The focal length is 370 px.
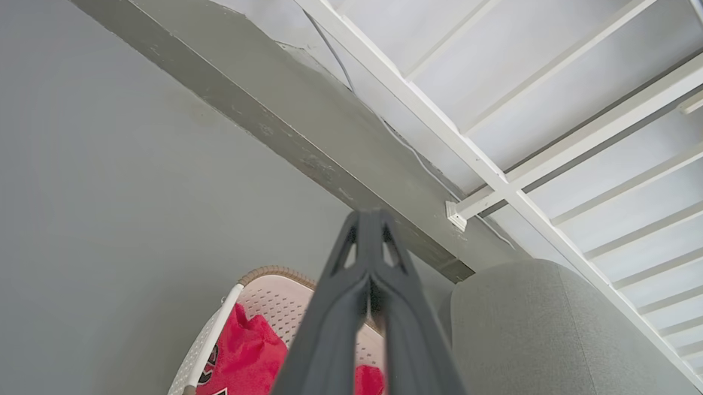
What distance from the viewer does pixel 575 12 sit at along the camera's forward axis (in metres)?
0.857

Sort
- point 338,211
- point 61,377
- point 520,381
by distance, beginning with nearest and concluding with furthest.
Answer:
point 61,377 < point 520,381 < point 338,211

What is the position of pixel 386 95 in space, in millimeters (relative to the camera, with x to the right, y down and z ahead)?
(94, -280, 1014)

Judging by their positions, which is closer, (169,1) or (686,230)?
(169,1)

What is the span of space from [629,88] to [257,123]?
0.949 metres

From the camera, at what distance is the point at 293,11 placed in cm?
87.5

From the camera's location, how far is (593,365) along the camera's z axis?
1.641ft

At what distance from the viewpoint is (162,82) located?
2.173 ft

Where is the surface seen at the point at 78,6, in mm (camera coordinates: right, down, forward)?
(-467, -328, 614)

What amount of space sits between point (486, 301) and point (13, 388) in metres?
0.656

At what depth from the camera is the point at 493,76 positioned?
984 mm

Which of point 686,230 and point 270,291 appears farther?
point 686,230

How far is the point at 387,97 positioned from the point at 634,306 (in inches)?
41.59

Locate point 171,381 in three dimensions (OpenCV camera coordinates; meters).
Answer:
(-0.214, 0.219, 0.428)

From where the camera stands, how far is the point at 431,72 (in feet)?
3.258

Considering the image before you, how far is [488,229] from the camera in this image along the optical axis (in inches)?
45.76

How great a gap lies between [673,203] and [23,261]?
1404 mm

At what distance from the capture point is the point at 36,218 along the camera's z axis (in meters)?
0.425

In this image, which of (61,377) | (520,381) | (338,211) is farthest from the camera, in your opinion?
(338,211)

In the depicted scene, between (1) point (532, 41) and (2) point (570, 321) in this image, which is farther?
(1) point (532, 41)

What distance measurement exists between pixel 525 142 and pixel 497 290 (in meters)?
0.584

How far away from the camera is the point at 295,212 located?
717 mm

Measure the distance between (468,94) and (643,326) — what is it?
95.9cm
